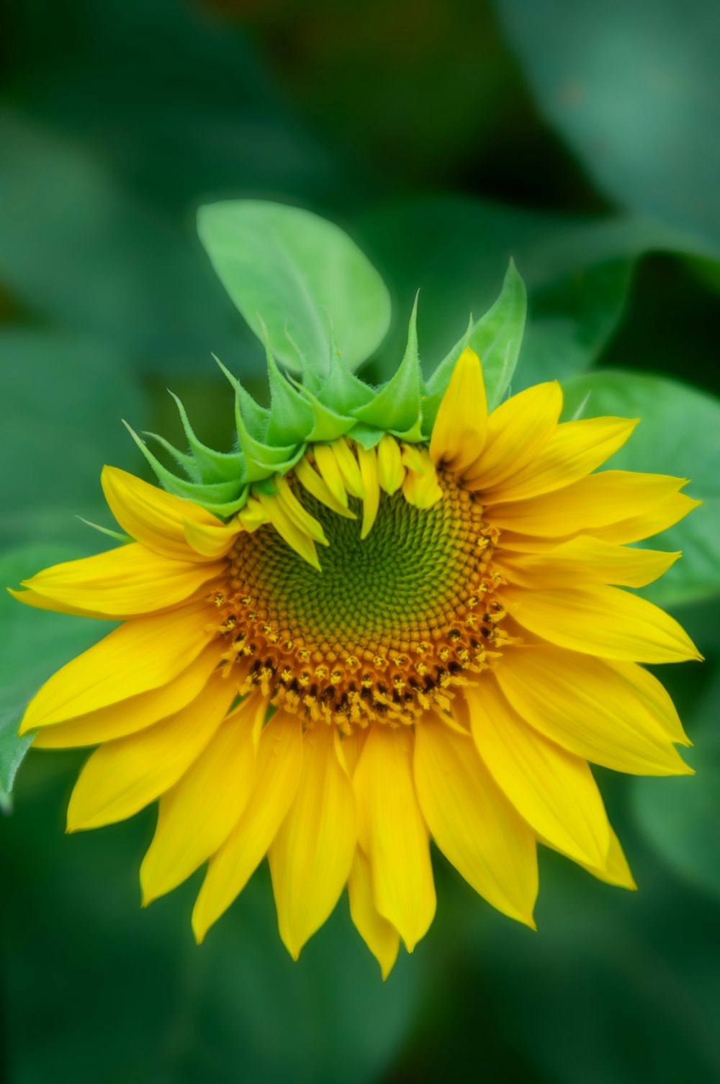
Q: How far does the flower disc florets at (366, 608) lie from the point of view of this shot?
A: 36.2 centimetres
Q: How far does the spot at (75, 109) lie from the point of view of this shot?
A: 49.5 centimetres
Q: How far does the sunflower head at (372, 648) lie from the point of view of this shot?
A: 36.7 centimetres
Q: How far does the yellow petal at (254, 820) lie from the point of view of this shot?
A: 35.3 centimetres
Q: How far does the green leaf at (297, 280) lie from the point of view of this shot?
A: 40.7 centimetres
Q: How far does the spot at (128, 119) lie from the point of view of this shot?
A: 49.8 centimetres
